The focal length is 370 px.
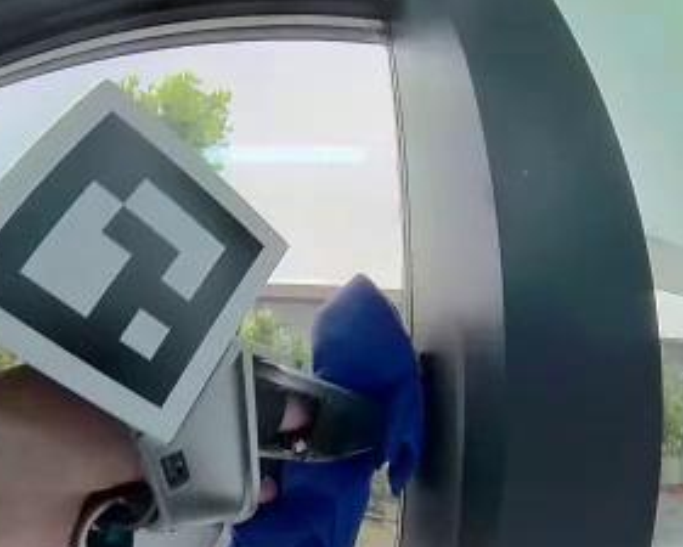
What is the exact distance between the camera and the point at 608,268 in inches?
5.49

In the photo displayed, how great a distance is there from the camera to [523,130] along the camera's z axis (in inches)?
6.21

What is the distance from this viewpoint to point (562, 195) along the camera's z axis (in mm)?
148

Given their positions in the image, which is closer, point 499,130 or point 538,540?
point 538,540

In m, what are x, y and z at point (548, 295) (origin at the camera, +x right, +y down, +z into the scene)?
(0.075, 0.004, 0.131)

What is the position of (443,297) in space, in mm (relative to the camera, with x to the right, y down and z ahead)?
(52, 11, 191)

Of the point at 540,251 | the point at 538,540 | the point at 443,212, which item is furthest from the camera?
the point at 443,212

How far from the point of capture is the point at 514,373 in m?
0.119

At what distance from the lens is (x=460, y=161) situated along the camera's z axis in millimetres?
179

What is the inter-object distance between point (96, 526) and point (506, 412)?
0.489 feet

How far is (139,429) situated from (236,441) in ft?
0.101

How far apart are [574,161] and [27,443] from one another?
231 mm

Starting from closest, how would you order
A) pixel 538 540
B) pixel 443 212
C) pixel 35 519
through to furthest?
pixel 35 519
pixel 538 540
pixel 443 212

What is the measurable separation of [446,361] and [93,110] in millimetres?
173

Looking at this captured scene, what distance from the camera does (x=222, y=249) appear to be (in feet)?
0.356

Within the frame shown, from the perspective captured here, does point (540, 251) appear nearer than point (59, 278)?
No

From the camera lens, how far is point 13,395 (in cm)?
8.0

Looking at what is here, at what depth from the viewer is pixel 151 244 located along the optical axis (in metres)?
0.098

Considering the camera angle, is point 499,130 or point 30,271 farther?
point 499,130

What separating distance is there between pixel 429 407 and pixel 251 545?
120 millimetres

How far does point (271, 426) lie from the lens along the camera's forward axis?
123 mm

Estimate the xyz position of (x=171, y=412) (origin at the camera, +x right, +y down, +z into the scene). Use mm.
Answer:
(-47, 37, 89)
